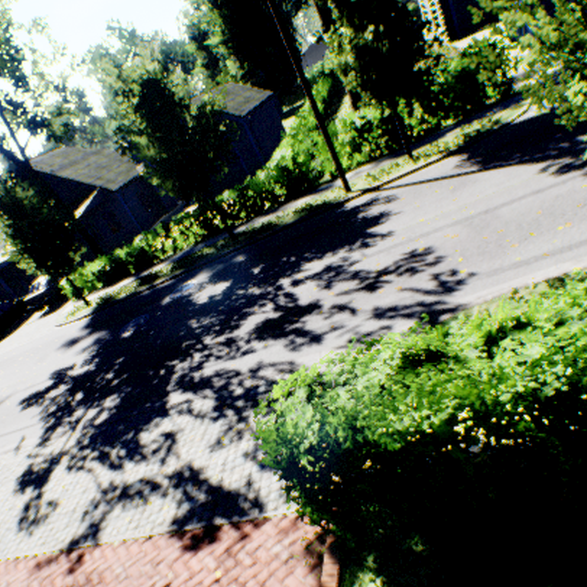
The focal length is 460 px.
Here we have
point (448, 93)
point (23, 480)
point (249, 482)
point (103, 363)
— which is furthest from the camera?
point (448, 93)

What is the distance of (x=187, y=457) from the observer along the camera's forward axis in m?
7.53

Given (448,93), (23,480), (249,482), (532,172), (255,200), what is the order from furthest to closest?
1. (255,200)
2. (448,93)
3. (532,172)
4. (23,480)
5. (249,482)

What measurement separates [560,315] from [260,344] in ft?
21.6

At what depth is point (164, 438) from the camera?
8.34 meters

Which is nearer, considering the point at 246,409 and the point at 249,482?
the point at 249,482

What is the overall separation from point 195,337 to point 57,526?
574cm

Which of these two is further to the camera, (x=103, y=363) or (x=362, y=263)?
(x=103, y=363)

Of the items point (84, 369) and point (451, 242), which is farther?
point (84, 369)

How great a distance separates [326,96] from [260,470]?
3786 centimetres

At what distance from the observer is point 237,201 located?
67.3 ft

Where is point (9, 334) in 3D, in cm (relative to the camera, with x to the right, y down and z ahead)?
(-1635, 239, 2526)

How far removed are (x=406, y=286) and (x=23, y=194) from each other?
693 inches

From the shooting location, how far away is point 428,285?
9.09 metres

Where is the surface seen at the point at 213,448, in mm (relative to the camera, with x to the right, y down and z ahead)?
(-1350, 2620, 7417)

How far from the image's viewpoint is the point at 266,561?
16.7ft

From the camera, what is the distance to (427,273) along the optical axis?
953cm

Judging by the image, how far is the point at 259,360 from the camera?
31.0 ft

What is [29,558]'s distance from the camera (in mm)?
7046

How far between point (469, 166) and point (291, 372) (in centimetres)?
868

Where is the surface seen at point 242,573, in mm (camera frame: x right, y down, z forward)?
(-602, 3309, 5066)

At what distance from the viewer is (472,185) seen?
12497mm

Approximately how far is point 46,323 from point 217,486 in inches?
783
